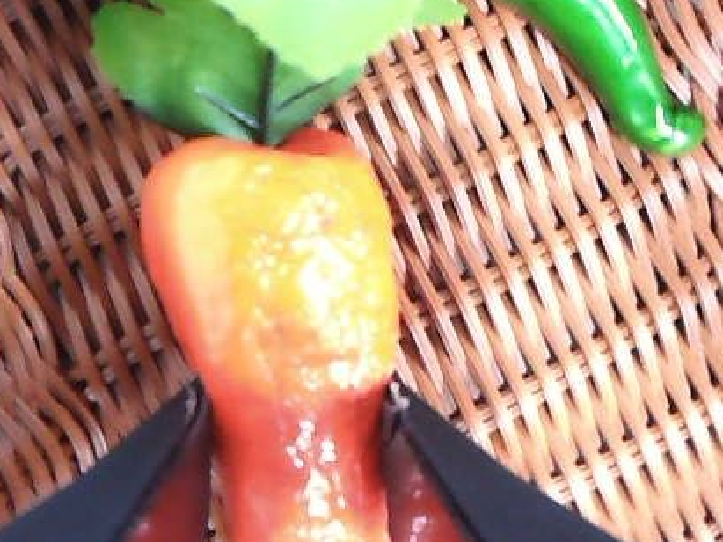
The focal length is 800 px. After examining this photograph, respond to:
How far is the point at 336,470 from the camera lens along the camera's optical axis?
0.113 metres

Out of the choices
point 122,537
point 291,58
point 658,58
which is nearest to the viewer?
point 122,537

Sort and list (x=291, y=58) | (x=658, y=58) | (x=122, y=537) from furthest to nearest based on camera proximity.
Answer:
(x=658, y=58) → (x=291, y=58) → (x=122, y=537)

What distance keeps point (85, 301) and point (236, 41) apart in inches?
2.76

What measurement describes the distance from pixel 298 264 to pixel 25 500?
0.220 ft

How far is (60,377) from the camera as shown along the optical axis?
0.494 ft

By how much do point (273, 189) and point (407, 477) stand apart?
0.134 feet

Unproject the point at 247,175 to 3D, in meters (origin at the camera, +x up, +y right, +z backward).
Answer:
(0.013, -0.015, -0.106)

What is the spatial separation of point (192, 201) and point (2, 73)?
0.074 metres

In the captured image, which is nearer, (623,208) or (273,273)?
(273,273)

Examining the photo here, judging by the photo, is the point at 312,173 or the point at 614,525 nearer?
the point at 312,173

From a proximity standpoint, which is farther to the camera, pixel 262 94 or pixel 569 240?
pixel 569 240

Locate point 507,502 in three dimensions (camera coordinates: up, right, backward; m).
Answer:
(-0.026, 0.016, -0.092)

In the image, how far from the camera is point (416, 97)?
0.163 metres

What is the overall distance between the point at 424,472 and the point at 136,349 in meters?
0.078

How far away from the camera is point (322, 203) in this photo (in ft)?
0.352

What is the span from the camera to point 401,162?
16.3 centimetres

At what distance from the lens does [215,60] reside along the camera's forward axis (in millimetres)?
112

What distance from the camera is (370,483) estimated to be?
0.114m

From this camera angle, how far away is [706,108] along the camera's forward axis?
0.536 feet

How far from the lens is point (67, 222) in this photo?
154 mm

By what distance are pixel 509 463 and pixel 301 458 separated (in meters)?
0.067

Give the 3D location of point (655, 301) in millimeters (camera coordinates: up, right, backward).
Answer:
(-6, 59, -168)
